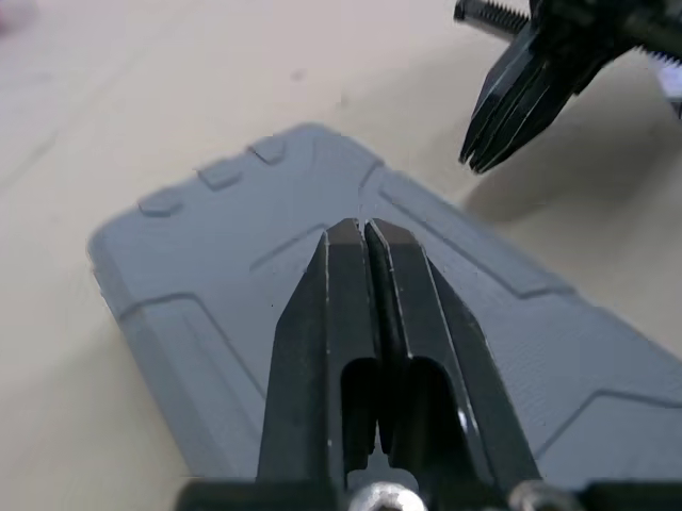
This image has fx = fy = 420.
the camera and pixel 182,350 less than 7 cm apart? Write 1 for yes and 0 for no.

0

